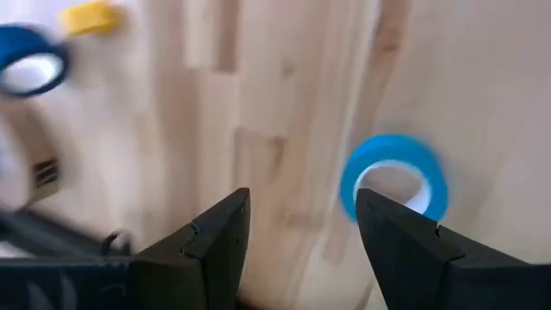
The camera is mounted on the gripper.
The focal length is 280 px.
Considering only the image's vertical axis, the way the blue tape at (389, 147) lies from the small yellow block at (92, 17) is down.
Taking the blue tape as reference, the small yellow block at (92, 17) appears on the left side in the photo.
